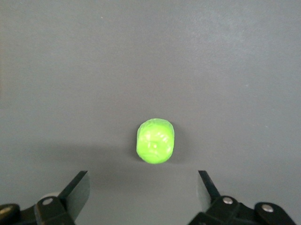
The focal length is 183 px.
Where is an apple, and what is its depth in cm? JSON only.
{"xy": [155, 141], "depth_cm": 29.6}
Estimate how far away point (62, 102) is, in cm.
35.4
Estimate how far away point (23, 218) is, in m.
0.10
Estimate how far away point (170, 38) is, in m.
0.33
